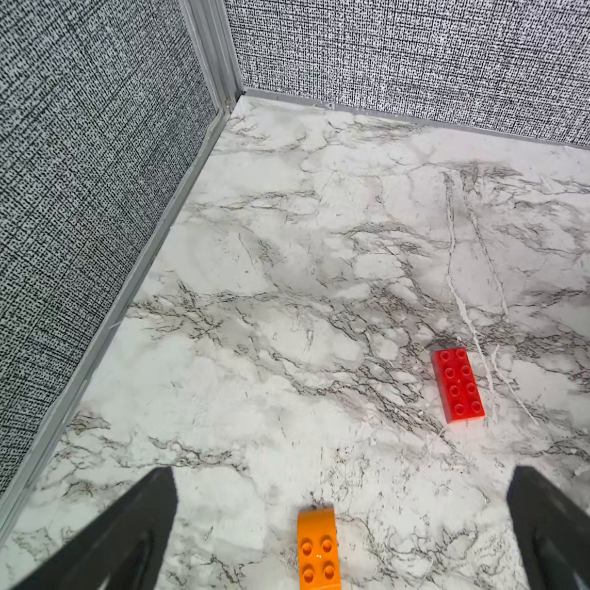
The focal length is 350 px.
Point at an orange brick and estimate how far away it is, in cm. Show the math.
Pixel: (317, 550)
Endpoints: (297, 551), (337, 548)
Span in pixels = √((337 − 297)² + (551 − 548)²) = 40 px
True span ≈ 3.1 cm
Depth = focal length × true span ÷ span in pixels = 350 × 3.1 ÷ 40 = 27.1 cm
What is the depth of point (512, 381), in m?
0.346
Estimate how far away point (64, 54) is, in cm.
34.2
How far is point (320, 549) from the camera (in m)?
0.271
